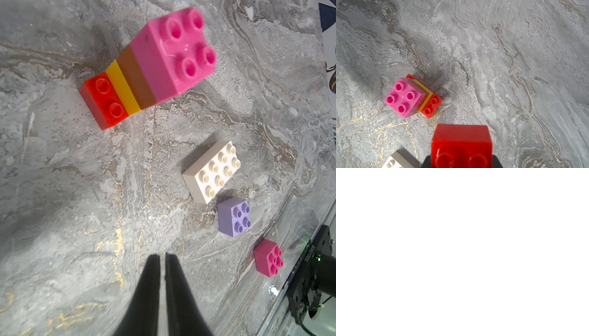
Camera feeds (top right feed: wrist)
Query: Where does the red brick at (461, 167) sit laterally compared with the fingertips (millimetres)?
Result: 1 mm to the left.
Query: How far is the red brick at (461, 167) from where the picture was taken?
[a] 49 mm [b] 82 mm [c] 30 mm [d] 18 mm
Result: [b] 82 mm
